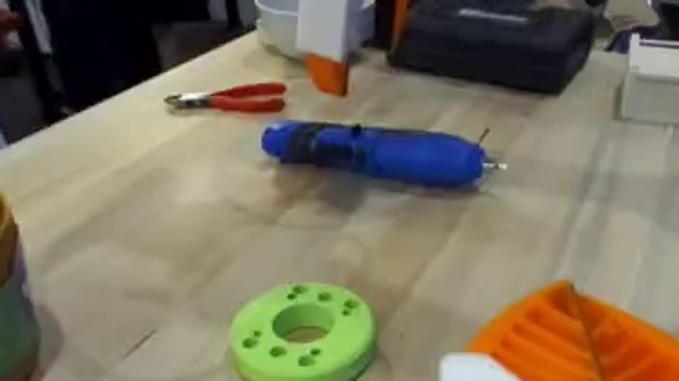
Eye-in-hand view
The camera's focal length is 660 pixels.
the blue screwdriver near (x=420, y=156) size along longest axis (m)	0.227
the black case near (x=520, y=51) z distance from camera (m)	0.759
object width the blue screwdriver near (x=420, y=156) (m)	0.043
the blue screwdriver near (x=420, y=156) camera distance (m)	0.569
